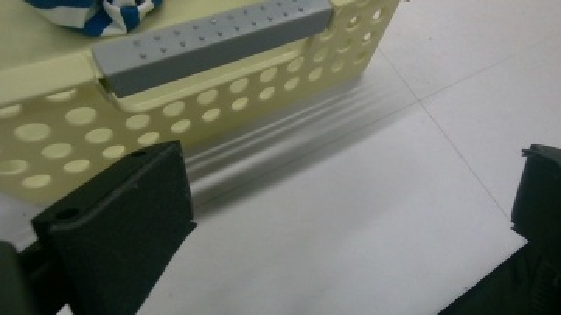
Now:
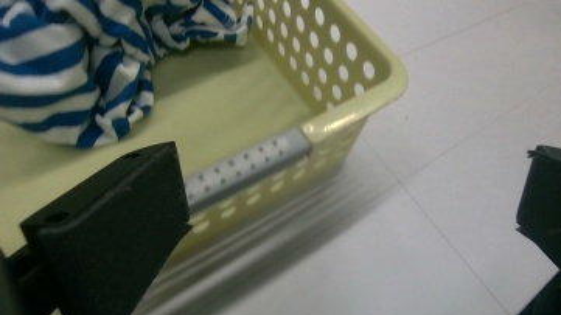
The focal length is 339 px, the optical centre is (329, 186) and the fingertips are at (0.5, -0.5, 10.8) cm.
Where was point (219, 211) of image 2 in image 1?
[230, 97]
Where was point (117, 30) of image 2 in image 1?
out of view
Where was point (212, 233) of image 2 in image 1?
[223, 127]
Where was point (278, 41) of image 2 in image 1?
out of view
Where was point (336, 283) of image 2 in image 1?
[347, 190]
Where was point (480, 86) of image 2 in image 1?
[513, 13]
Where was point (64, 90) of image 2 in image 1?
out of view
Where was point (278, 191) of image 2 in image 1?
[293, 91]
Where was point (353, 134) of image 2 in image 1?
[375, 34]
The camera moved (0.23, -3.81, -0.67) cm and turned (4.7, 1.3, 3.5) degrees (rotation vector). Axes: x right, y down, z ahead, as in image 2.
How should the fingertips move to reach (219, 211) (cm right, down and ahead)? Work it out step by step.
Same point in image 1: (230, 97)
Lens distortion: small
With the camera's turn undone = (230, 97) rotated by (-4.7, -1.3, -3.5) degrees = (219, 132)
Shift in y = 132 - 211 = -79 px
Pixels from centre = 132 - 186 = -54 px
Depth = (focal length * move down - pixels from centre * move ahead) / shift = (339 * (-3.81) - (-54) * (-0.67)) / (-79) = (-1291.59 - 36.18) / (-79) = -1327.77 / (-79) = 16.8 cm
Right of the camera = (x - centre x) * depth / focal length = (219 - 329) * 16.8 / 339 = -5.5 cm
Down from the camera = (y - centre y) * depth / focal length = (211 - 186) * 16.8 / 339 = 1.2 cm
From the fingertips = (right, down, depth) - fingertips = (-5.5, 1.2, 16.8) - (0.5, -0.5, 10.8) = (-6.0, 1.7, 6.0) cm
Between the fingers? no
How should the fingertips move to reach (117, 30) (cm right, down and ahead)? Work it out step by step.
Same point in image 1: out of view, so can't triangulate
Estimated depth ≈ 17.4 cm
Right of the camera ≈ -11.0 cm
Down from the camera ≈ -8.1 cm
From the fingertips = (right, down, depth) - fingertips = (-11.0, -8.1, 17.4) - (0.5, -0.5, 10.8) = (-11.5, -7.6, 6.6) cm
Between the fingers? no
